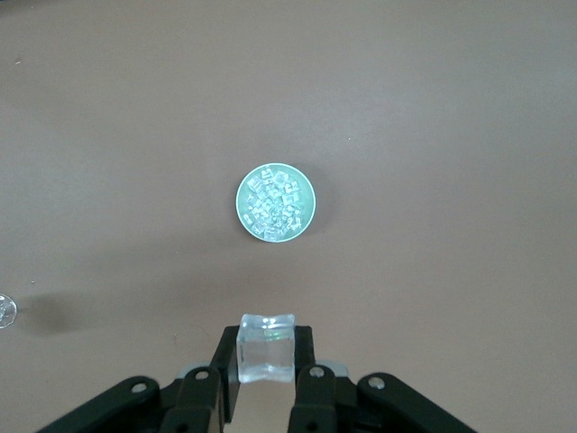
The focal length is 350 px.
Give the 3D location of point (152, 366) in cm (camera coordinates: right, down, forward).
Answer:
(-27.0, 29.1, 67.8)

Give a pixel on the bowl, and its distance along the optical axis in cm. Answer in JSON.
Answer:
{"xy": [276, 202], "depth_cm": 60.6}

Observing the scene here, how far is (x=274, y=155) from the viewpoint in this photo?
62.8 cm

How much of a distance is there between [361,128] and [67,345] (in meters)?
0.69

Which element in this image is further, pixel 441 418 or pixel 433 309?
pixel 433 309

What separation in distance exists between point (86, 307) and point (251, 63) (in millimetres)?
548

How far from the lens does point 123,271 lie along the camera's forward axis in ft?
2.14

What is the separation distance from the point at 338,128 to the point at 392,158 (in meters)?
0.11

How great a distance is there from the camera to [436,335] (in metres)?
0.68

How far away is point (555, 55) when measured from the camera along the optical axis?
0.61 m

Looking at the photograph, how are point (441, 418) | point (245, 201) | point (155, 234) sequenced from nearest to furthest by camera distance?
point (441, 418)
point (245, 201)
point (155, 234)

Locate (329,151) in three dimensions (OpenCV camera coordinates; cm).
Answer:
(7.0, -12.0, 62.8)

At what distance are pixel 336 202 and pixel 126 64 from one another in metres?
0.44

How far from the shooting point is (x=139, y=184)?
0.63 m

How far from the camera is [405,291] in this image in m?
0.67

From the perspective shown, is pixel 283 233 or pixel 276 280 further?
pixel 276 280

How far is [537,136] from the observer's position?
0.63 meters

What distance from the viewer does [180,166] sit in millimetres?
628
